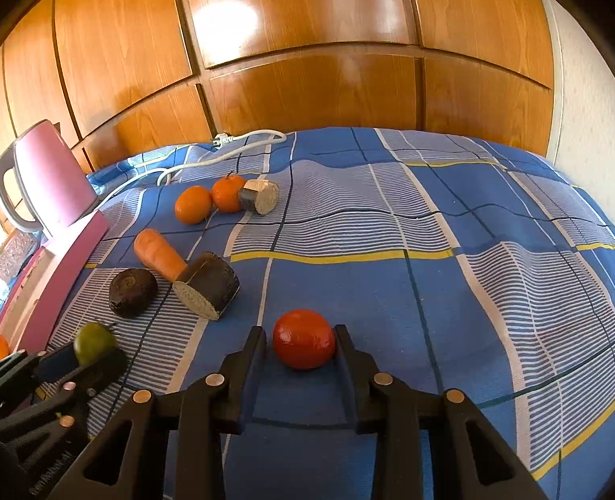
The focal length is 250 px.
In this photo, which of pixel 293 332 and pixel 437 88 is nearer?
pixel 293 332

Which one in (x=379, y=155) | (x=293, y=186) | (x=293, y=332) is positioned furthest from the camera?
(x=379, y=155)

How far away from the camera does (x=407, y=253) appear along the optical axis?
15.8 cm

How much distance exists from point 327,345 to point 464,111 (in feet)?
1.612

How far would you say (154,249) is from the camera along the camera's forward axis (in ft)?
0.532

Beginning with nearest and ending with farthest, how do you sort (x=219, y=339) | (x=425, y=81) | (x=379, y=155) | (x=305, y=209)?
(x=219, y=339) → (x=305, y=209) → (x=379, y=155) → (x=425, y=81)

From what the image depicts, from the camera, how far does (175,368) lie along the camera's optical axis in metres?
0.110

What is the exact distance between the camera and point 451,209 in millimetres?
189

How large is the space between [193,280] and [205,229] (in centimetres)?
10.7

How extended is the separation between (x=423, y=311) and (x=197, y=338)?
0.129 metres

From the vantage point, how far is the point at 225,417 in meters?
0.058

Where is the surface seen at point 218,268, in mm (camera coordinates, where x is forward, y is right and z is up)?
(132, -50, -10)

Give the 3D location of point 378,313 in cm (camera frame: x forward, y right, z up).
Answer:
(12.7, 3.9, -3.4)

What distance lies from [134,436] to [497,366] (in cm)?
14.5

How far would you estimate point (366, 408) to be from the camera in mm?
63

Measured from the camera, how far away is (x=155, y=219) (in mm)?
247

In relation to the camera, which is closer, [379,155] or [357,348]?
[357,348]

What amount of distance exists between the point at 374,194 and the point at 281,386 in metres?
0.181

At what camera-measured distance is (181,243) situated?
0.207 metres

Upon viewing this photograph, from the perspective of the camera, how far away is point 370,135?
342 mm

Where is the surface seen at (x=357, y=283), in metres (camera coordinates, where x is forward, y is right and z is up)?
(0.145, 0.030, -0.020)

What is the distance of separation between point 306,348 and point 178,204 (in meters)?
0.190

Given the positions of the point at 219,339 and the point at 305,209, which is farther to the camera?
the point at 305,209
